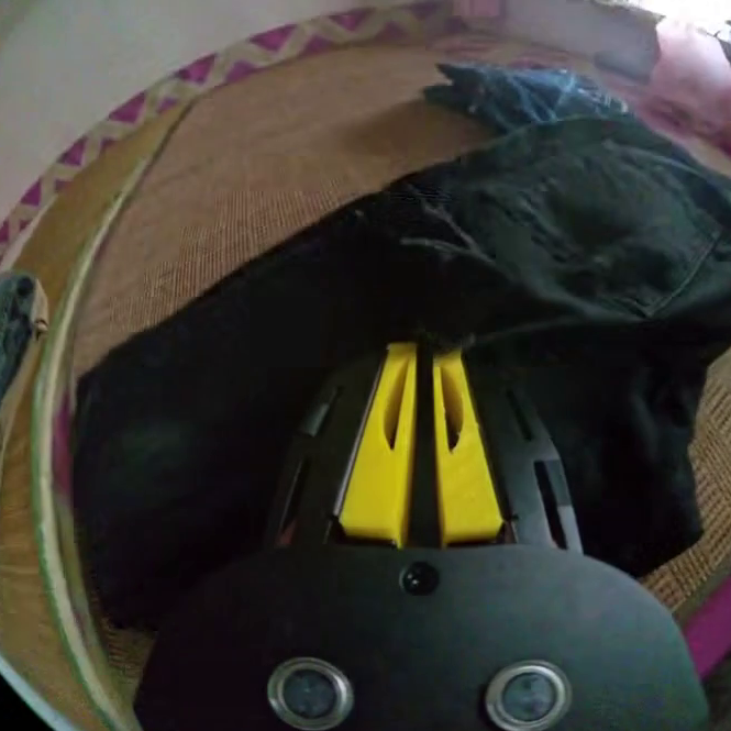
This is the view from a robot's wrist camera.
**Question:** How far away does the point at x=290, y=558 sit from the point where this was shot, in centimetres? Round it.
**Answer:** about 6cm

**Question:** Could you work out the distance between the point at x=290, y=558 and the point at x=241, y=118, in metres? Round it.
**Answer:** about 1.07m

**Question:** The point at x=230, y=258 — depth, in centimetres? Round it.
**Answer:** about 36cm

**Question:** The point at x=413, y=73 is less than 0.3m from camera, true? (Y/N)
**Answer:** N

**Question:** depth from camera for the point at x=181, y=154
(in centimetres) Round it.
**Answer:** about 67cm

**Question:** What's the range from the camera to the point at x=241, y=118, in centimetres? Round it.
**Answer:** about 72cm

